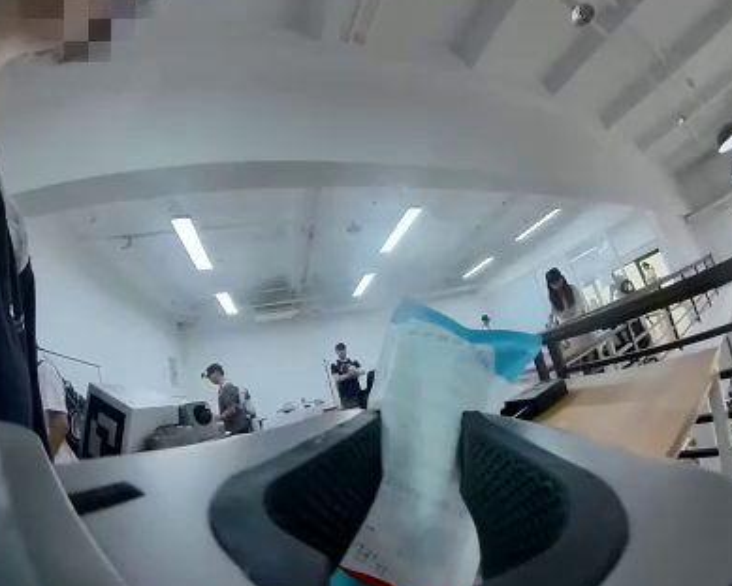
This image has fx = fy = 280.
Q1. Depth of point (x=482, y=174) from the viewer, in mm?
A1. 1793 millimeters

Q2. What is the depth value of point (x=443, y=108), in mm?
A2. 1893 millimeters

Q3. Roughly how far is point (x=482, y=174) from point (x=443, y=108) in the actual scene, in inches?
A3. 25.8 inches

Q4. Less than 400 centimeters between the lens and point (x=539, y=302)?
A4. No

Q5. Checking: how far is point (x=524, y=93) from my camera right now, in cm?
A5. 251.0 centimeters

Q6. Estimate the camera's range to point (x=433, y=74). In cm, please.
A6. 203.0 centimeters

